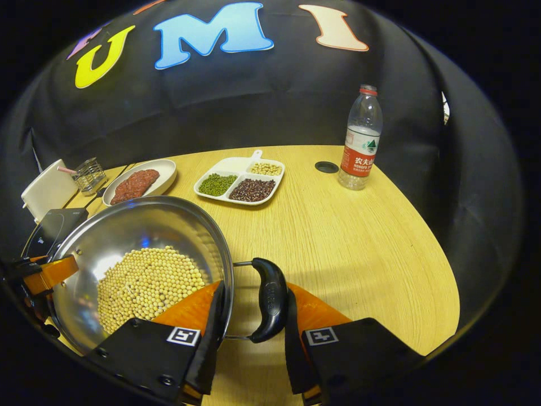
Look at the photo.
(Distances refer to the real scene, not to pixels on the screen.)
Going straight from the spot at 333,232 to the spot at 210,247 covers 18cm.
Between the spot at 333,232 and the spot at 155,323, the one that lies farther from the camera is the spot at 333,232.
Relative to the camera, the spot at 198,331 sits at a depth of 6cm.
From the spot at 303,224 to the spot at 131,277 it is 27cm.
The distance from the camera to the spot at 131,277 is 17cm.
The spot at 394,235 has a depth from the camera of 24cm.
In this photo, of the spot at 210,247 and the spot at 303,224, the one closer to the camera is the spot at 210,247.
